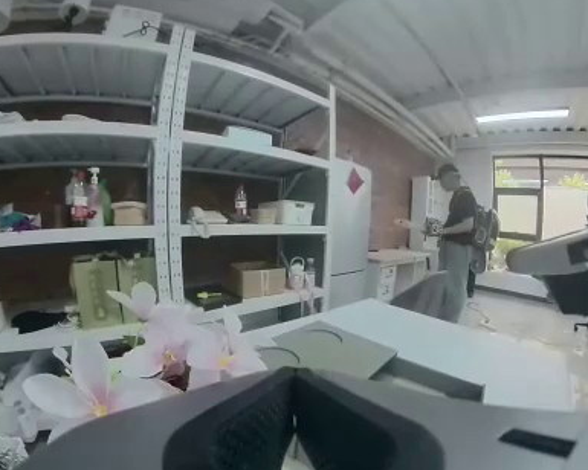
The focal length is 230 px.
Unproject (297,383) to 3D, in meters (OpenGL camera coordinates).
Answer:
(0.002, -0.070, -0.096)

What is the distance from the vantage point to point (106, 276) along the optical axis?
0.765m

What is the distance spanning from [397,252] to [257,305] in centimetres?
230.1

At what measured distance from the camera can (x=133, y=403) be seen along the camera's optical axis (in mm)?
75

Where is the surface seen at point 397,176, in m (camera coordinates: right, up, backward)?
(1.543, 0.895, -3.284)

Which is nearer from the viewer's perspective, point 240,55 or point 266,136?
point 266,136

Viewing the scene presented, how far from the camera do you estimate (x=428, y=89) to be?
2594mm

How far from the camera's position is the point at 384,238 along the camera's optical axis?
10.335ft

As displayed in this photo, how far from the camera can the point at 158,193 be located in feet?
2.838

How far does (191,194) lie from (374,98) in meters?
2.229

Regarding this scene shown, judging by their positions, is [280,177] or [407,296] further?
[280,177]

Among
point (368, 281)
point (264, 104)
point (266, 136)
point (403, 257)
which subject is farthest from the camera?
point (403, 257)

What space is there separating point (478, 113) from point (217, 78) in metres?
3.808

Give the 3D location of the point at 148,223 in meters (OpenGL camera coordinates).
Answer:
(-0.625, 0.060, -0.900)

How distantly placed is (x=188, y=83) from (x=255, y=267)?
1.214 meters

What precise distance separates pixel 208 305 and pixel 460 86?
3.570 metres

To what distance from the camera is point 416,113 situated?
311.6cm

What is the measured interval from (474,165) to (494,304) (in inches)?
99.78

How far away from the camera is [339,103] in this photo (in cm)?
246.5

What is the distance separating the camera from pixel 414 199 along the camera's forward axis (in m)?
3.600

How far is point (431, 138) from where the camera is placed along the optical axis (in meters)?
3.178

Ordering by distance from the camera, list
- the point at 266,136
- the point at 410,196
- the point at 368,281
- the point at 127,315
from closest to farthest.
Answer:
the point at 127,315
the point at 266,136
the point at 368,281
the point at 410,196

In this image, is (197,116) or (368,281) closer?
(197,116)
